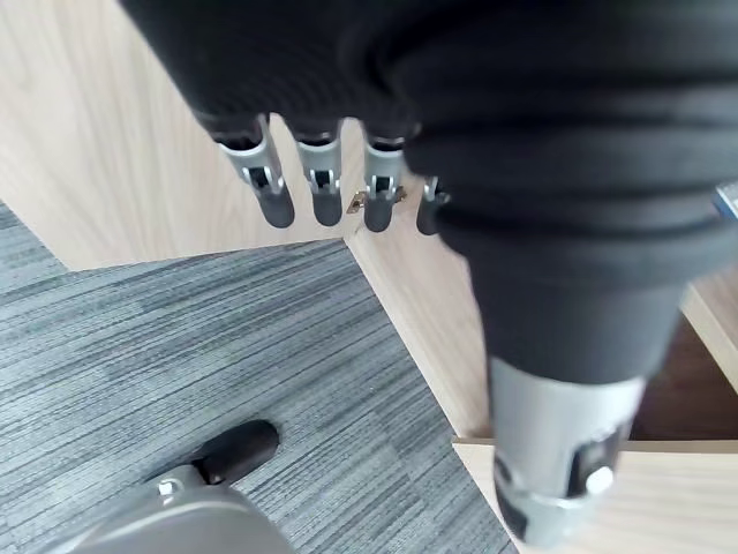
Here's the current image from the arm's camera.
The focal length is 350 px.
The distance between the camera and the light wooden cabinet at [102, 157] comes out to 28.8 centimeters.
